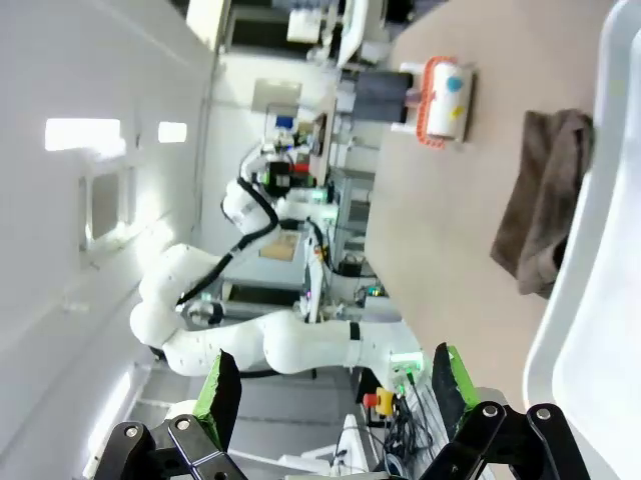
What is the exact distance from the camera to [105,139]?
2.525m

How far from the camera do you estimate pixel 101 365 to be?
8.730 ft

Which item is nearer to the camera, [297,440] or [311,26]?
[297,440]

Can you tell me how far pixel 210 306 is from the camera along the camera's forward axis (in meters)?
2.339

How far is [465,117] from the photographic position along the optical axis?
0.471m

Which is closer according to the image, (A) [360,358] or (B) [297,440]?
(A) [360,358]

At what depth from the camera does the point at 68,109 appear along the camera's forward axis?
1916mm

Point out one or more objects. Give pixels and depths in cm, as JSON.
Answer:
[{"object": "tray", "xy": [611, 230], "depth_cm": 21.8}, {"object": "cloth", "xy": [545, 200], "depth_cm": 25.8}]

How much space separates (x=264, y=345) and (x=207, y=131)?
546.4 cm

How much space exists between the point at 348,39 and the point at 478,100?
142.8 cm

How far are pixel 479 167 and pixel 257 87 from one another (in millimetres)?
5643

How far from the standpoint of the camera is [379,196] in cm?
92.6

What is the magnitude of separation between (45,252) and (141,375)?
210.4 centimetres

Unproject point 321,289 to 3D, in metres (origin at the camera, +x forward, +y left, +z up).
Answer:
(2.417, -0.010, -0.285)

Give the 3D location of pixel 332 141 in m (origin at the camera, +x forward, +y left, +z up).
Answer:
(2.193, -0.077, 0.647)

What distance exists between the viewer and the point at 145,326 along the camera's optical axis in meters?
0.772

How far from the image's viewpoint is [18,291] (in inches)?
62.69

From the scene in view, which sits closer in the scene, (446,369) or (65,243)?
(446,369)
